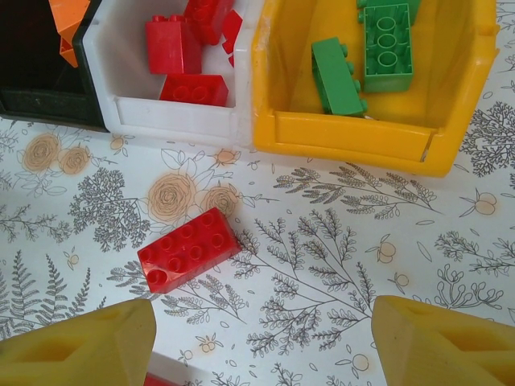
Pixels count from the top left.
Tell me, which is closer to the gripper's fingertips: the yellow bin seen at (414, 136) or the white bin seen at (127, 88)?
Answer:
the yellow bin
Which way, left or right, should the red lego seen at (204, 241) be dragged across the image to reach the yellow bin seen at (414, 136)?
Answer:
right
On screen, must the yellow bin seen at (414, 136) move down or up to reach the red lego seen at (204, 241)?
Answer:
down
